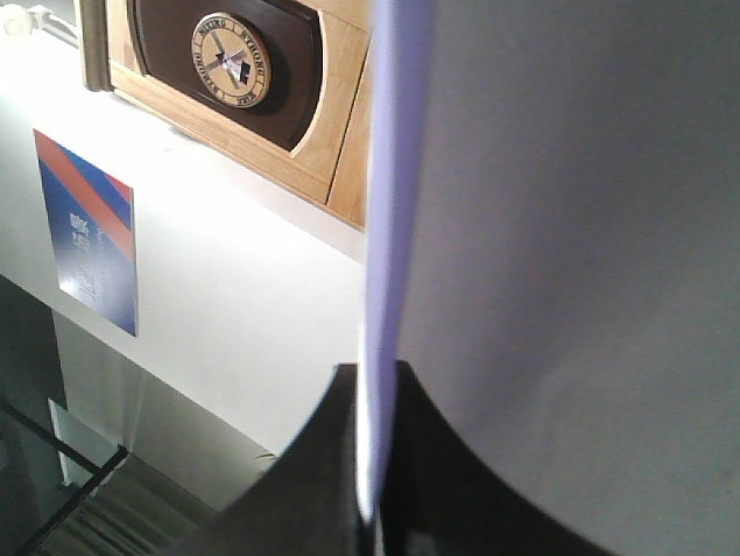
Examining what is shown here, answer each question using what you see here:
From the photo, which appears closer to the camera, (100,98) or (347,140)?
(347,140)

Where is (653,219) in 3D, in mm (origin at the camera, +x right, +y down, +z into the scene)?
(106, -22, 217)

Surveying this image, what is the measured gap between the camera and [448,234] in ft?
0.771

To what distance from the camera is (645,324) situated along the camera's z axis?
9.29 inches

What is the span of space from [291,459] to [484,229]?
17.4 centimetres

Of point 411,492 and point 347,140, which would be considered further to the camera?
point 347,140

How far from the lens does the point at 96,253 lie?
59.60 inches

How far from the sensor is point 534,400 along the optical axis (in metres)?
0.259

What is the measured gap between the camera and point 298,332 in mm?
1321

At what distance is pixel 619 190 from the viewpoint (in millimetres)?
217

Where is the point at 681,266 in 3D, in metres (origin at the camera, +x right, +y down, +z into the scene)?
(0.118, -0.005, 0.221)

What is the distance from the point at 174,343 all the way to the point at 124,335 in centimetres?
20.8

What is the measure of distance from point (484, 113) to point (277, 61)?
78.0 centimetres

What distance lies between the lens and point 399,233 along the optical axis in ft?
0.642

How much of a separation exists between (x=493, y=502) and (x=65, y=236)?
168.4cm

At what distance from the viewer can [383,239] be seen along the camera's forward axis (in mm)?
107

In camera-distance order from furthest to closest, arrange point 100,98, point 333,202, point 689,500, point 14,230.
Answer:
point 14,230
point 100,98
point 333,202
point 689,500

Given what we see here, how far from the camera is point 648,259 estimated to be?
0.225 m

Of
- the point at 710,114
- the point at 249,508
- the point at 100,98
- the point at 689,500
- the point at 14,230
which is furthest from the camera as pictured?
the point at 14,230

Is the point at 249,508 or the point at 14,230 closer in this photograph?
the point at 249,508

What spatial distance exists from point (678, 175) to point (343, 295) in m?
0.992

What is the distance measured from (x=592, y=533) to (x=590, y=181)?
0.163m

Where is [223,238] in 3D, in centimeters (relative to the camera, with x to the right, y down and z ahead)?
(-31.7, -8.6, 124.7)
